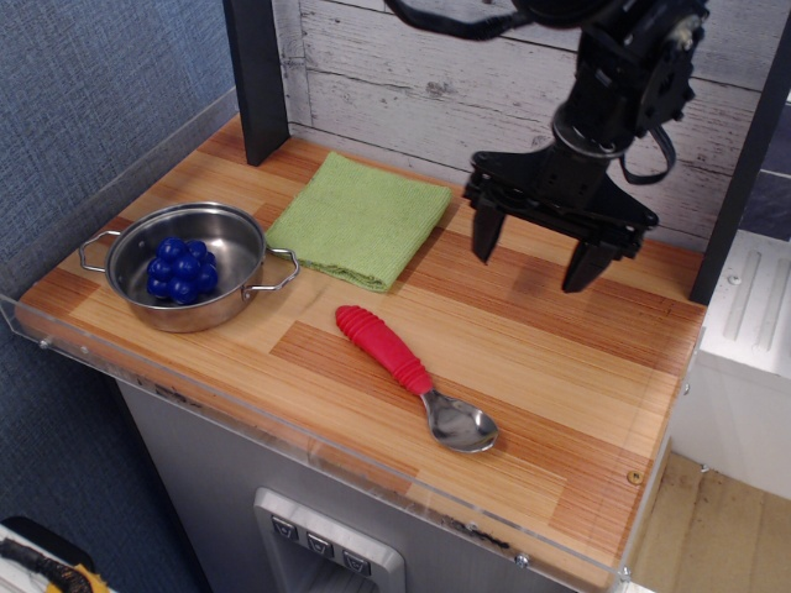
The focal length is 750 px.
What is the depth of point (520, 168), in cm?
40.4
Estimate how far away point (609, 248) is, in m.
0.40
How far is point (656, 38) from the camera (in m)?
0.29
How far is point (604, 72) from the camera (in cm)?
33.3
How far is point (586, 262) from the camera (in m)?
0.42
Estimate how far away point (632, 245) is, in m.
0.41
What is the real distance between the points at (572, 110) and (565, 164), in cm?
2.9
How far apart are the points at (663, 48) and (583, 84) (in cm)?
4.8
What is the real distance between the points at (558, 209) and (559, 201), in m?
0.004
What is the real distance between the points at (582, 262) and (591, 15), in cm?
18.9
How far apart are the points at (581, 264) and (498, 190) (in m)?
0.06
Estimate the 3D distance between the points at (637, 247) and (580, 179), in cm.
5.8
